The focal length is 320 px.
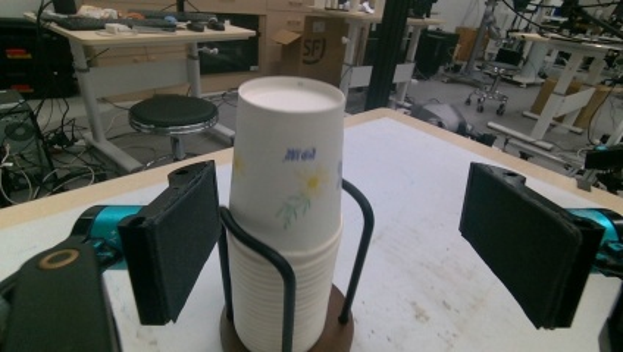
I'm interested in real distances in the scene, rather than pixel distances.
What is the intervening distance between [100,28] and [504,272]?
1.542 m

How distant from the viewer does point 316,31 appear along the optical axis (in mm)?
2479

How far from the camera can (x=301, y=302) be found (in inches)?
7.99

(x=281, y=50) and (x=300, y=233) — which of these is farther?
(x=281, y=50)

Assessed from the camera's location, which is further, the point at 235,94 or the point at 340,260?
the point at 235,94

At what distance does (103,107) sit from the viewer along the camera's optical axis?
2.122 metres

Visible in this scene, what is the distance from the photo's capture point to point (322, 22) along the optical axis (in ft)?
8.090

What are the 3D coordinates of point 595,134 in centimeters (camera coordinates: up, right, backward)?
(35.3, 240.3, -267.6)

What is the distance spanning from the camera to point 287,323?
0.182 meters

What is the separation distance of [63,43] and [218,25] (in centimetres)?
129.9

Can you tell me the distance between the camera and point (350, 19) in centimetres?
215.7

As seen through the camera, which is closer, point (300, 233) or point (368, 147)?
point (300, 233)

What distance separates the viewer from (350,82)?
2.306m

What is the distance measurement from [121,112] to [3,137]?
0.912 meters

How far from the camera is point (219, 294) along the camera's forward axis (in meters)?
0.285

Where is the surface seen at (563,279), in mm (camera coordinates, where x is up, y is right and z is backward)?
(-22, 53, -66)

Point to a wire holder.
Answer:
[290,286]

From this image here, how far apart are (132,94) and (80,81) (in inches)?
31.50
